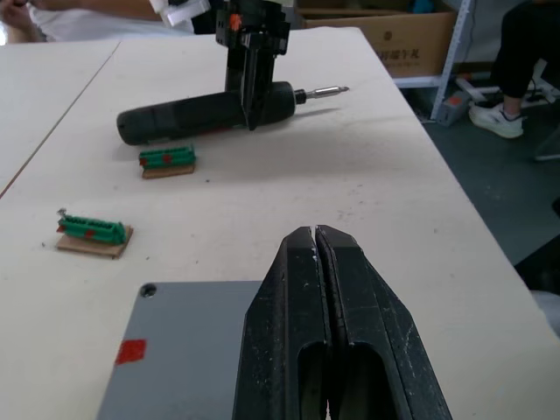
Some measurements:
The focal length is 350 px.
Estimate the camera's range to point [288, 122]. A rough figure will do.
approximately 14 in
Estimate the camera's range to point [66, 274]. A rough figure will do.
approximately 9 in
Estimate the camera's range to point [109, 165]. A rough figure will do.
approximately 13 in
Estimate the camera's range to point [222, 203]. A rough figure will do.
approximately 11 in
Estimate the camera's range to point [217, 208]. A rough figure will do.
approximately 11 in
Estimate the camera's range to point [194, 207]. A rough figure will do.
approximately 11 in
